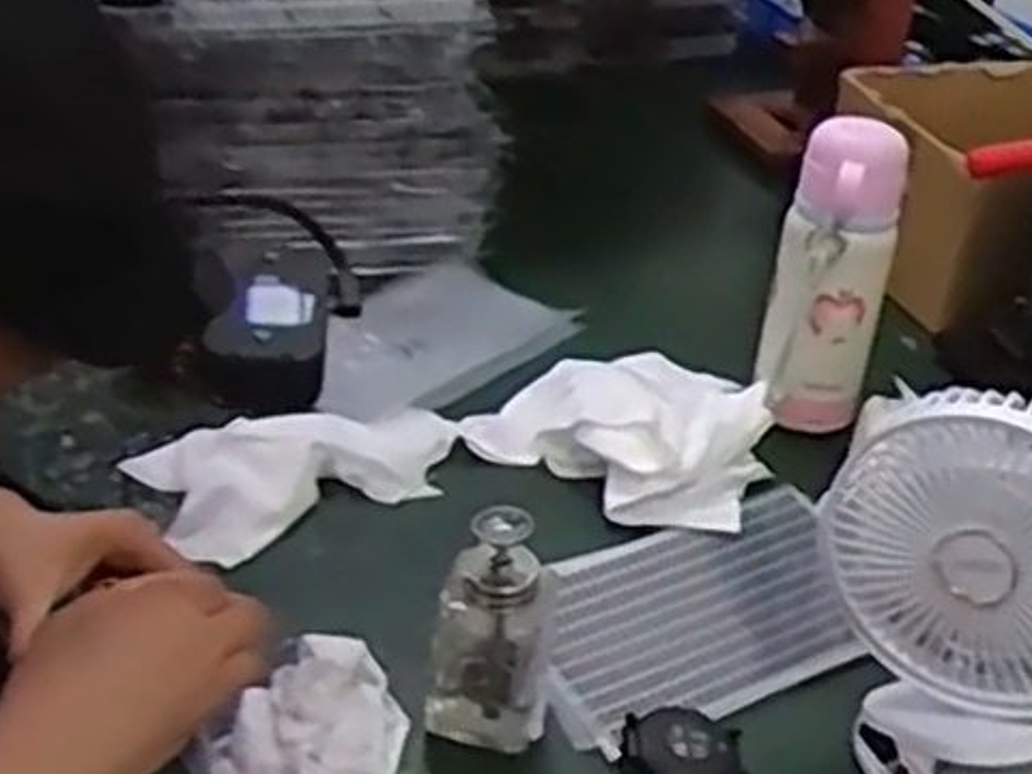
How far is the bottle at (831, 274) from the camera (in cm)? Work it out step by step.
Edges: (870, 117), (794, 432)
Actual size: about 21.4 cm
Apparent size = sqrt((870 - 794)^2 + (432 - 117)^2) = 324 px
Focal length: about 1390 px
Depth = focal length * actual size / apparent size = 1390 * 21.4 / 324 = 91.8 cm
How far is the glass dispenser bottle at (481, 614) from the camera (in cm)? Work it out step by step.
Edges: (506, 505), (481, 749)
Actual size: about 11.9 cm
Apparent size = sqrt((506 - 481)^2 + (749 - 505)^2) = 245 px
Depth = focal length * actual size / apparent size = 1390 * 11.9 / 245 = 67.5 cm
